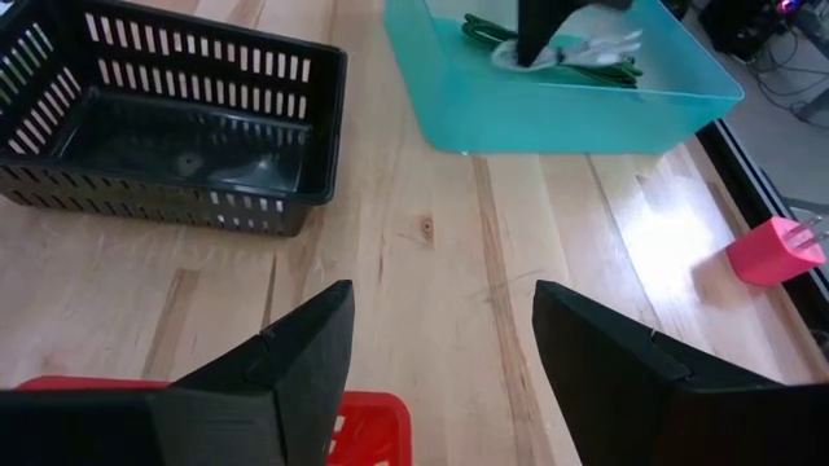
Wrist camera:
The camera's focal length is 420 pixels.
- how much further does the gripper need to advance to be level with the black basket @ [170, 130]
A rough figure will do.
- 0.15 m
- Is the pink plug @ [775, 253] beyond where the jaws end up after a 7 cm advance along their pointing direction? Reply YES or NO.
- YES
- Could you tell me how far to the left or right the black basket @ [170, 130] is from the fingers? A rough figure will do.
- 0.15 m to the left
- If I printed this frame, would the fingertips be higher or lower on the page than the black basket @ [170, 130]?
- Lower
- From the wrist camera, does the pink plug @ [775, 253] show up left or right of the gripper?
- Right
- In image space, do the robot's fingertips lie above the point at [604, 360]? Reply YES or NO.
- YES
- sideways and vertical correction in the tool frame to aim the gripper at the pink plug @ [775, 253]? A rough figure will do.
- 0.24 m to the right / 0.06 m down
